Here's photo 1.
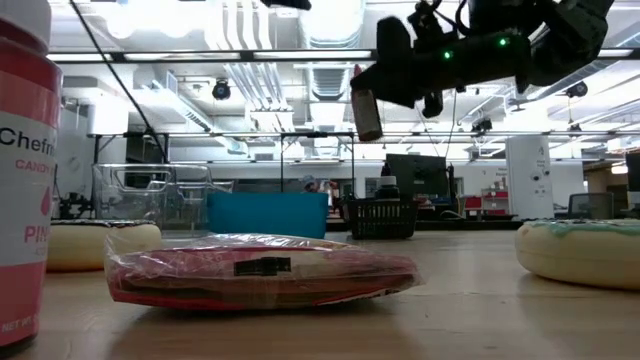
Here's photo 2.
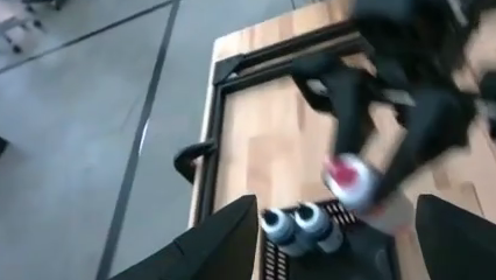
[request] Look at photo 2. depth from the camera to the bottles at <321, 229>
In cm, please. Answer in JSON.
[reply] {"estimate_cm": 39.8}
